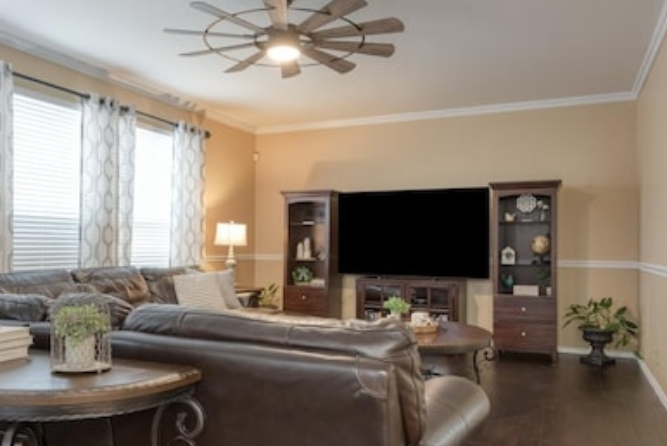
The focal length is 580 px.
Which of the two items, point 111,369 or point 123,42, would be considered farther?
point 123,42

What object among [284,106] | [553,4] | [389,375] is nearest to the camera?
[389,375]

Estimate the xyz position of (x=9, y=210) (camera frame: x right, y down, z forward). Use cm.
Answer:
(-257, -10, 433)

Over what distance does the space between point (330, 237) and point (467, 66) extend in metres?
2.73

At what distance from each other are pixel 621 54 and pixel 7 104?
5.05m

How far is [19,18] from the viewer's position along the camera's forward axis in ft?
13.5

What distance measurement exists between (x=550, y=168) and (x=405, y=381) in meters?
5.57

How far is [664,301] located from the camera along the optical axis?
460 cm

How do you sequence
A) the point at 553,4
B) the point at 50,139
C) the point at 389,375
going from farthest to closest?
the point at 50,139 → the point at 553,4 → the point at 389,375

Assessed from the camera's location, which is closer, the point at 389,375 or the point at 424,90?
the point at 389,375

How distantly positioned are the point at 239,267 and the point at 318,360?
6.18 meters

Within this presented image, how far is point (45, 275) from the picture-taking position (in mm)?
4305

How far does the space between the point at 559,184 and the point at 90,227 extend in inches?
186

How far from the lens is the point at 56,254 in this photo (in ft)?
16.1

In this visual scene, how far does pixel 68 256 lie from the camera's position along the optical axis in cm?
501

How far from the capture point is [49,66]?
15.9 ft

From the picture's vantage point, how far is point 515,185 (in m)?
6.37

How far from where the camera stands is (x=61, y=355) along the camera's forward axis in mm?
1698

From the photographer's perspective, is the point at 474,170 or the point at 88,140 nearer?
the point at 88,140

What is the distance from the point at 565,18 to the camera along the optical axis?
4.38 meters

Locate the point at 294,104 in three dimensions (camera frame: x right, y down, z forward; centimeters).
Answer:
(-48, -139, 681)

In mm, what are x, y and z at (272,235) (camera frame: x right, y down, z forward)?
(-878, 186, 7998)

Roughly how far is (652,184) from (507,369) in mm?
2076
